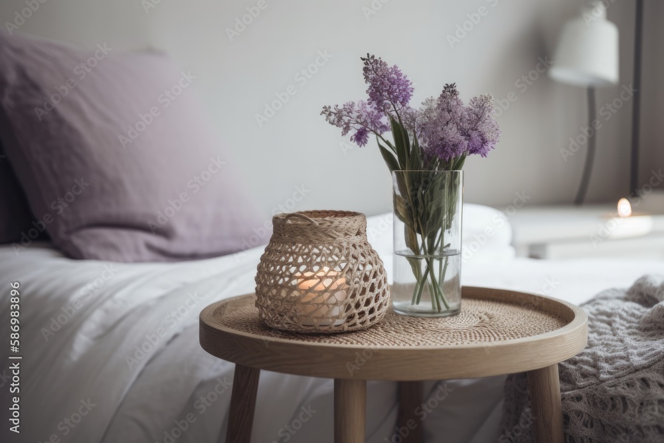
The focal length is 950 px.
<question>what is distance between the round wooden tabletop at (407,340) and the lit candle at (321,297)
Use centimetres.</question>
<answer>My estimate is 10.8 centimetres.</answer>
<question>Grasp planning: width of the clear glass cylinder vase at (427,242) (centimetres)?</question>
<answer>I'd estimate 7.9 centimetres.</answer>
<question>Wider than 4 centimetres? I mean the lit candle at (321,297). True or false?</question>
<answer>true</answer>
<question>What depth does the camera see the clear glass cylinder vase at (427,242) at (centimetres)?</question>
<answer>Roughly 114.3 centimetres.</answer>
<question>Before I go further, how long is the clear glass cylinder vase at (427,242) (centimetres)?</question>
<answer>close to 17.5 centimetres</answer>
